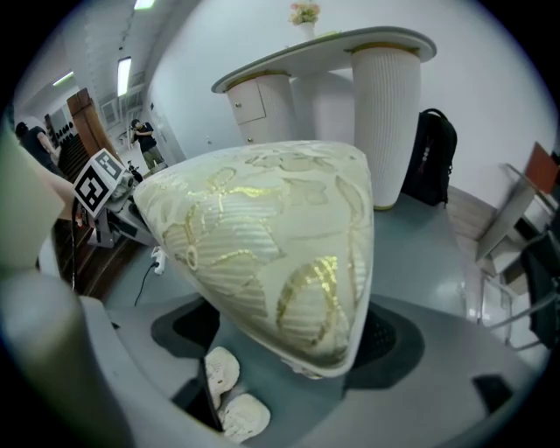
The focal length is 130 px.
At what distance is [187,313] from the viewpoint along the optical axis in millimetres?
78

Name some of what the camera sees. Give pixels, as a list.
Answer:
- black backpack [435,158]
